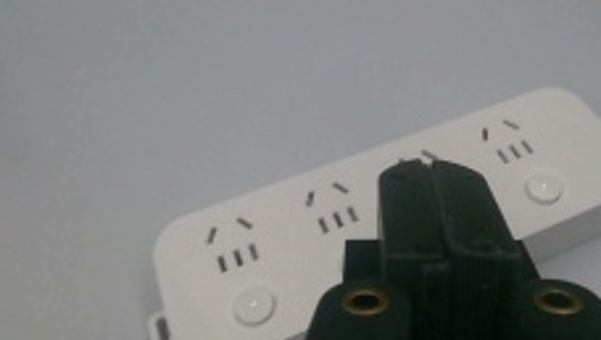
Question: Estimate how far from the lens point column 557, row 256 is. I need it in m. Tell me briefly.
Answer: From where the picture was taken, point column 557, row 256 is about 0.247 m away.

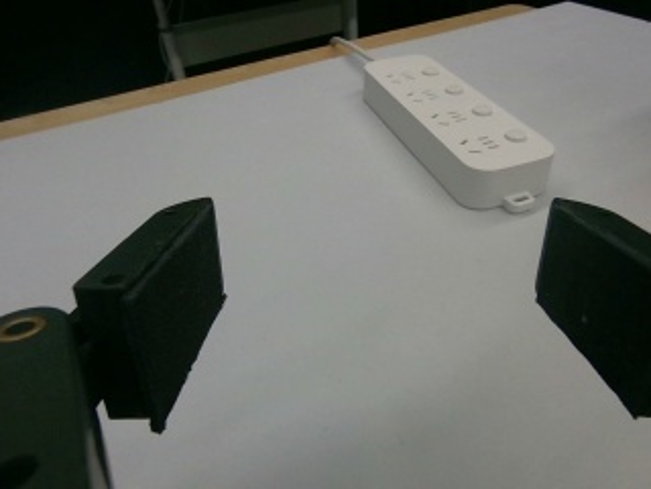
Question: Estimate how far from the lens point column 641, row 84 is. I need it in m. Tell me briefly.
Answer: From where the picture was taken, point column 641, row 84 is about 0.422 m away.

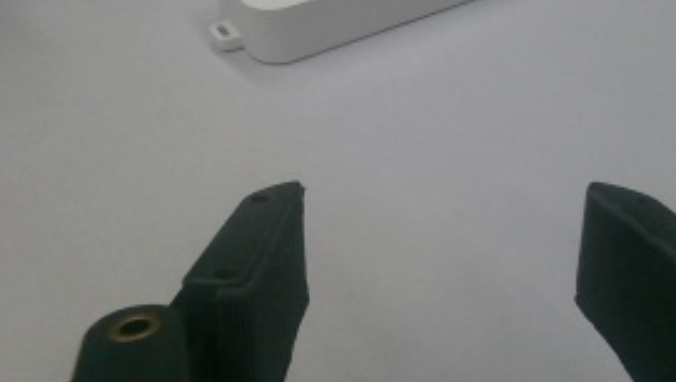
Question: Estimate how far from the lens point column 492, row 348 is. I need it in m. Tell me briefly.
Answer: From where the picture was taken, point column 492, row 348 is about 0.175 m away.

